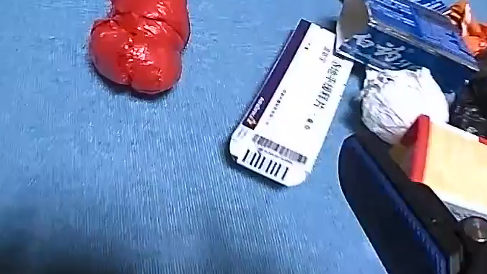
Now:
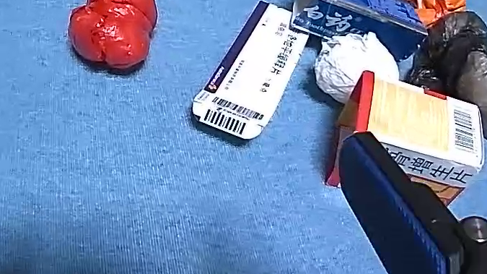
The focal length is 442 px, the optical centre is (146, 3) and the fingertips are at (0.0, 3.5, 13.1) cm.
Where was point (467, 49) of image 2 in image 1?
out of view
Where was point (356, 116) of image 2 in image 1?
[410, 165]
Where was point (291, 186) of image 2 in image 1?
[331, 237]
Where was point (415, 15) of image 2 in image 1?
[464, 46]
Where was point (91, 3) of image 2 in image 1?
[117, 16]
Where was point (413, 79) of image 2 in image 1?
[460, 119]
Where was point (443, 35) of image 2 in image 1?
out of view
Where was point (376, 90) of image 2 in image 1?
[432, 139]
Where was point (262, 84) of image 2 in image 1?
[305, 120]
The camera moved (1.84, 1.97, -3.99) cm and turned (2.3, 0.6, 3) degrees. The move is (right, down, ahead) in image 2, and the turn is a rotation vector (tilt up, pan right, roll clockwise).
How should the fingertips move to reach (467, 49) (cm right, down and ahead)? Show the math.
Same point in image 1: out of view, so can't triangulate
Depth by eye ≈ 23.6 cm
Right of the camera ≈ 21.4 cm
Down from the camera ≈ 3.1 cm
From the fingertips = (right, down, depth) - fingertips = (21.4, 3.1, 23.6) - (0.0, 3.5, 13.1) = (21.4, -0.4, 10.5) cm
Between the fingers? no
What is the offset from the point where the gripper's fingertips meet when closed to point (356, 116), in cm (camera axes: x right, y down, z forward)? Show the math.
Same point in image 1: (410, 165)
Lens distortion: too large to triangulate
Depth by eye ≈ 21.5 cm
Right of the camera ≈ 11.4 cm
Down from the camera ≈ 6.2 cm
From the fingertips = (right, down, depth) - fingertips = (11.4, 6.2, 21.5) - (0.0, 3.5, 13.1) = (11.4, 2.7, 8.4) cm
Between the fingers? no
